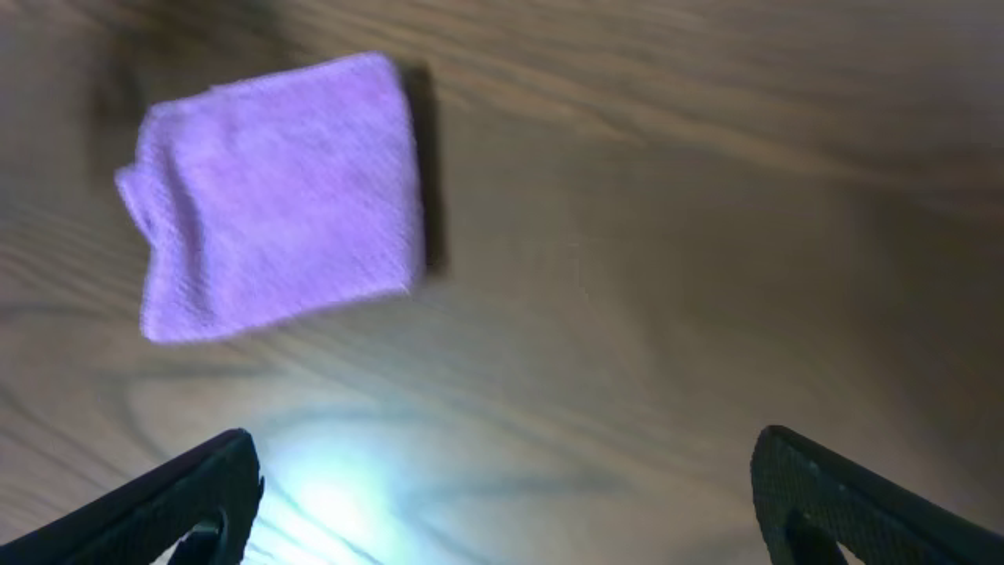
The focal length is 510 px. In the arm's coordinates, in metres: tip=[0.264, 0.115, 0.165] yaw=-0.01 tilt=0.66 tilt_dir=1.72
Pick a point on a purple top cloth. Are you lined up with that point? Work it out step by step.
Purple top cloth: at (270, 181)
Going straight down, the gripper lands at: (538, 422)
Error right in the picture: about -0.139 m
Error up in the picture: about 0.124 m
Picture right, in the arm's axes = (cos(yaw), sin(yaw)) = (cos(-0.01), sin(-0.01)) = (1.000, -0.010)
Picture up, in the arm's axes = (-sin(yaw), cos(yaw)) = (0.010, 1.000)
Move = error right * picture right + error up * picture up = -0.139 * (1.000, -0.010) + 0.124 * (0.010, 1.000) = (-0.138, 0.125) m
New position = tip + move = (0.264, 0.115) + (-0.138, 0.125) = (0.126, 0.240) m
Distance to move = sqrt((-0.138)^2 + 0.125^2) = 0.186 m
Lined up (within 0.02 m)? 0.186 >= 0.02, so no
